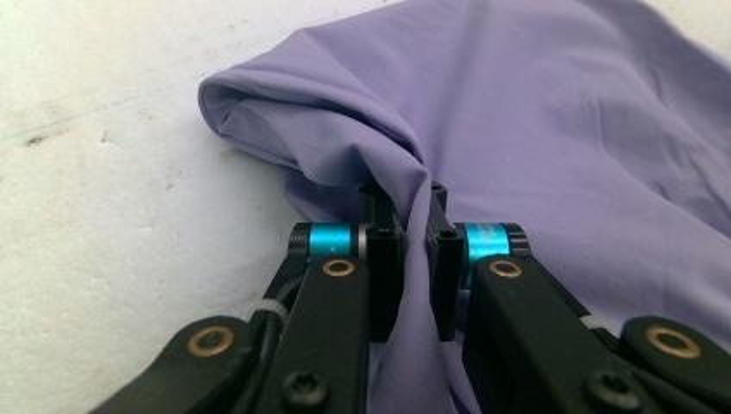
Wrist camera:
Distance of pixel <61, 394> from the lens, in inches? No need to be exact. 3
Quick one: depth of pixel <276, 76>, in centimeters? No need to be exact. 10
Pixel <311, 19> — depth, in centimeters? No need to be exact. 17
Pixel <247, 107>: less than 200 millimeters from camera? yes
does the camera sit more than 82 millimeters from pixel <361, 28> yes
